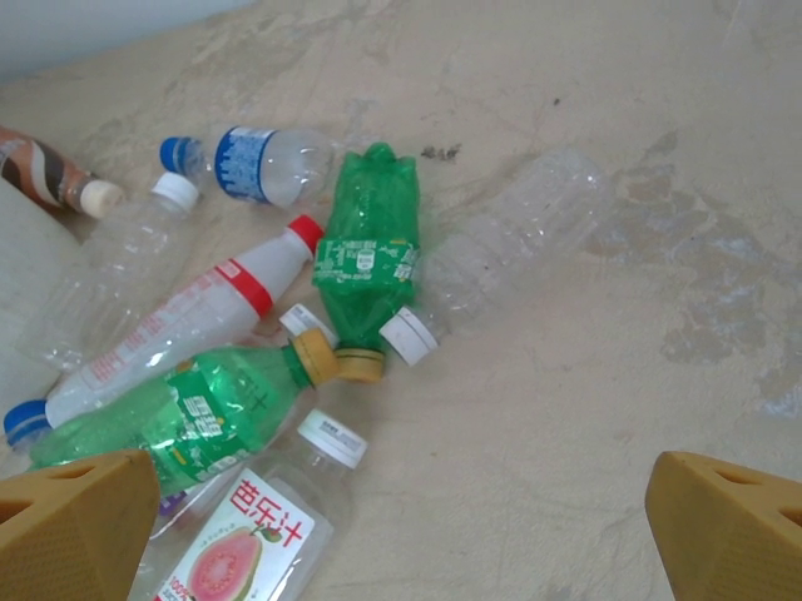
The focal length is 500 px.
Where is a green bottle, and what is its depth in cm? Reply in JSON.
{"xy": [366, 244], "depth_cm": 32.1}
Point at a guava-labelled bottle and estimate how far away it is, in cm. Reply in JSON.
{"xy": [257, 532], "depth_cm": 25.4}
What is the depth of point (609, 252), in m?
0.329
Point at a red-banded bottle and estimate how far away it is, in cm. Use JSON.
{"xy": [189, 314], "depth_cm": 31.1}
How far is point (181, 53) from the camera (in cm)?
51.2
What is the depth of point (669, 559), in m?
0.087
